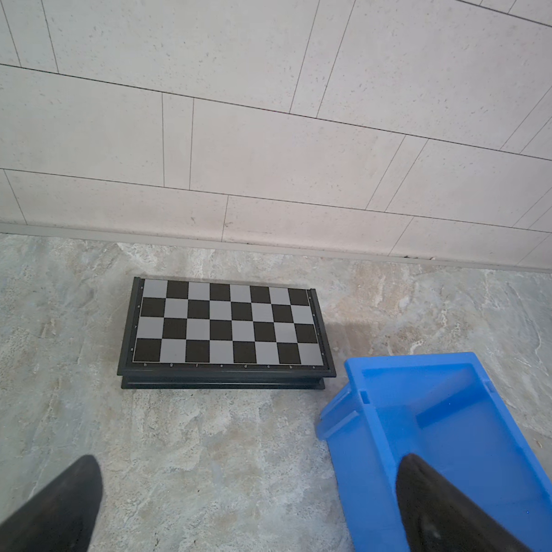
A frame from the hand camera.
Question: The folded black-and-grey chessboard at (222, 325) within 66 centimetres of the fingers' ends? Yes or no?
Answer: yes

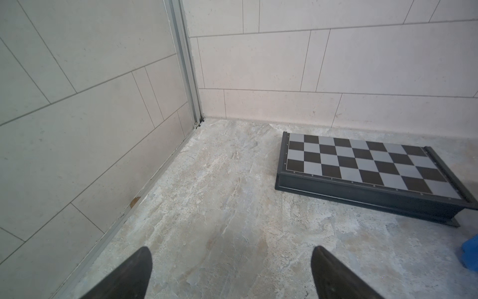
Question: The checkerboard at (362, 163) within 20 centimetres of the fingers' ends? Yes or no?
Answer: no

